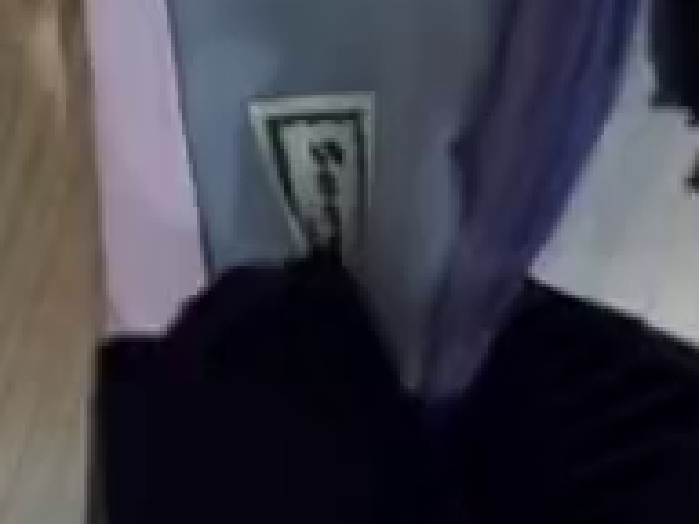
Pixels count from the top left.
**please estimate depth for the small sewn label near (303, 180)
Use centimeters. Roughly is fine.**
19 cm

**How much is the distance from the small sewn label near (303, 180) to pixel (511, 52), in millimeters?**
35 mm

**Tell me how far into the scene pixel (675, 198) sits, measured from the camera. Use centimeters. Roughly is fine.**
31 cm

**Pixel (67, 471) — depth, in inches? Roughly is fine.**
10 in

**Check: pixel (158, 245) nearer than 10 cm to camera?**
no

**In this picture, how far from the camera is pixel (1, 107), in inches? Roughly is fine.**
9 in

